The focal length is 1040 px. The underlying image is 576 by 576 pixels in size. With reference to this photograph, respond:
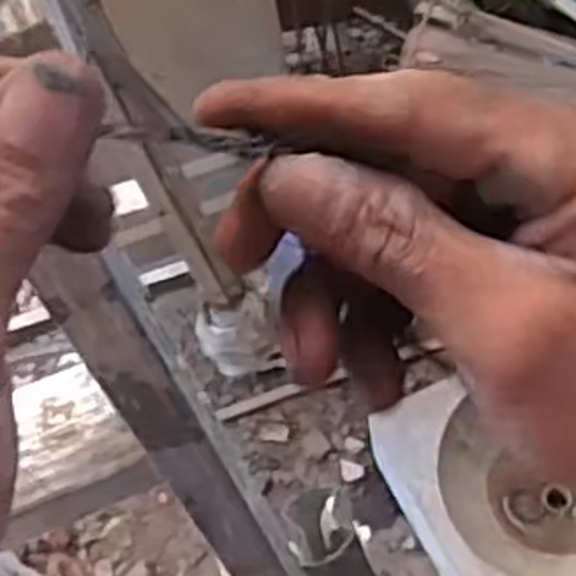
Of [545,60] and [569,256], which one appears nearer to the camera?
[569,256]

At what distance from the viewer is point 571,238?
8.99 inches

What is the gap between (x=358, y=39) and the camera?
2177 mm

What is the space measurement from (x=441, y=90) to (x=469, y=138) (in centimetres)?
1.3

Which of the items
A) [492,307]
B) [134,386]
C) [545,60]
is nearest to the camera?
[492,307]

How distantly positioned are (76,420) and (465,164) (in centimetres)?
23.7

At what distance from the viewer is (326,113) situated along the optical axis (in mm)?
229

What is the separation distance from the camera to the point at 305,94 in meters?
0.228

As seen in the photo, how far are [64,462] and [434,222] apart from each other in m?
0.233

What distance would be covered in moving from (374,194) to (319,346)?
41 millimetres

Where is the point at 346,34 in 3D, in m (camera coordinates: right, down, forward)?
(0.124, -0.539, 2.188)

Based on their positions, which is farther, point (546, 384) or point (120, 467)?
point (120, 467)

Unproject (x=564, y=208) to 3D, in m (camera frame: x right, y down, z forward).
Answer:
(0.062, -0.018, 0.227)

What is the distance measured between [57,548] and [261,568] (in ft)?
3.995

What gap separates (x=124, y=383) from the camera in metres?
0.375

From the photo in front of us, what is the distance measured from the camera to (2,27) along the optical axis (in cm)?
26.6

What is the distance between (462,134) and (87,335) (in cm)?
17.1

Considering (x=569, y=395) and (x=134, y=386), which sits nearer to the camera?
(x=569, y=395)

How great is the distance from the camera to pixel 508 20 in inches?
62.48

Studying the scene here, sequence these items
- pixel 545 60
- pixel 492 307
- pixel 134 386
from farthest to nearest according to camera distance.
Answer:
pixel 545 60 > pixel 134 386 > pixel 492 307

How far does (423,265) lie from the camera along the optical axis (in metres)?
0.227

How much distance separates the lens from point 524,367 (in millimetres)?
220

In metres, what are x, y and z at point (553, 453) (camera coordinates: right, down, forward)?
(0.060, 0.037, 0.229)
